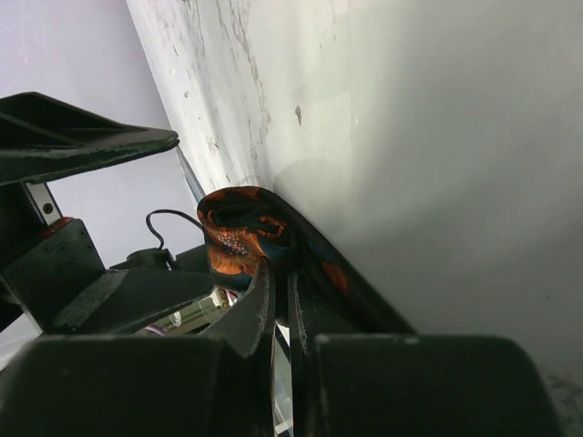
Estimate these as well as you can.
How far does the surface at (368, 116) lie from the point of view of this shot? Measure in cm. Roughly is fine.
About 7 cm

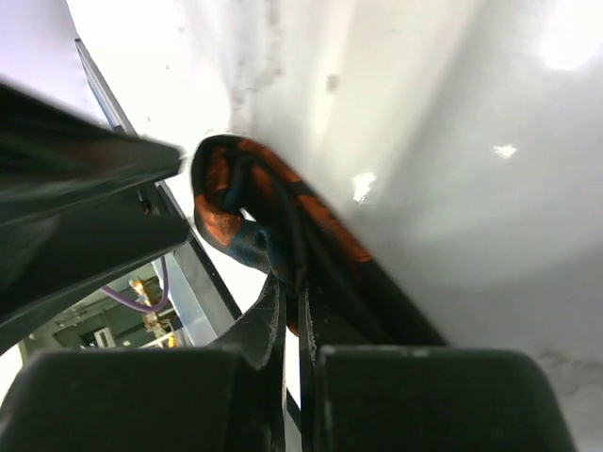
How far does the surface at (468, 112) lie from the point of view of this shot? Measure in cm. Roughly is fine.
About 7 cm

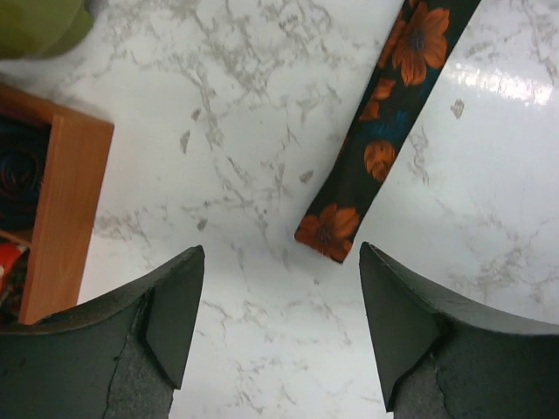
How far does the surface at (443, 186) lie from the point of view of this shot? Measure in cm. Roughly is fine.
About 22 cm

